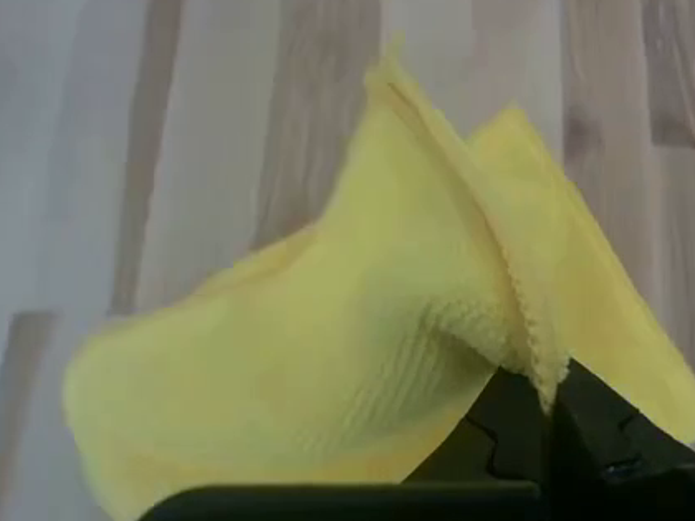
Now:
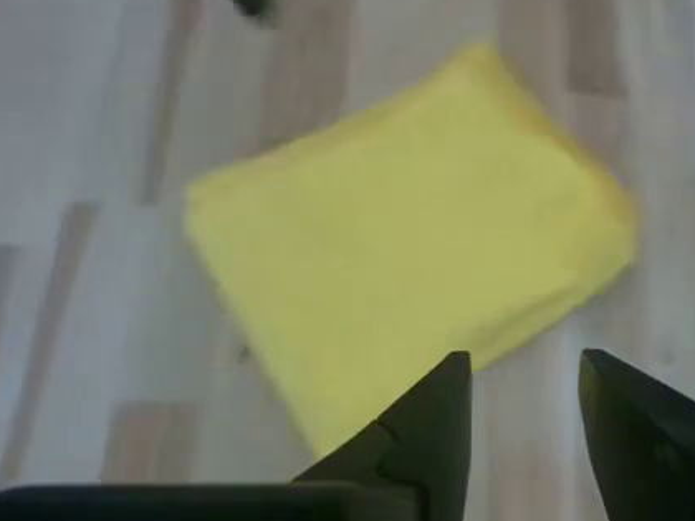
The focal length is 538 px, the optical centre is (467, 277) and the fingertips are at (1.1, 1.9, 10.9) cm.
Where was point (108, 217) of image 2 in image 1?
[68, 330]
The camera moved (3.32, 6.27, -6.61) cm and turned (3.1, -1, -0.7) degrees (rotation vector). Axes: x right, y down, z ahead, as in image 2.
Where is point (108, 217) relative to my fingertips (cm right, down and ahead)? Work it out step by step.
Same point in image 1: (68, 330)
Lens distortion: small
Without the rotation = (68, 330) rotated by (-3.1, 1, 0.7) degrees = (79, 354)
Parallax in y = 354 − 217 = 137 px
Pixels from centre = 354 − 277 = 77 px
Depth = (focal length × move down − pixels from centre × move ahead) / parallax = (538 × 6.27 − 77 × (-6.61)) / 137 = (3373.26 − (-508.97)) / 137 = 3882.23 / 137 = 28.3 cm
Right of the camera ≈ -19.1 cm
Down from the camera ≈ -3.2 cm
From the fingertips = (right, down, depth) − fingertips = (-19.1, -3.2, 28.3) − (1.1, 1.9, 10.9) = (-20.2, -5.1, 17.4) cm
Between the fingers? no
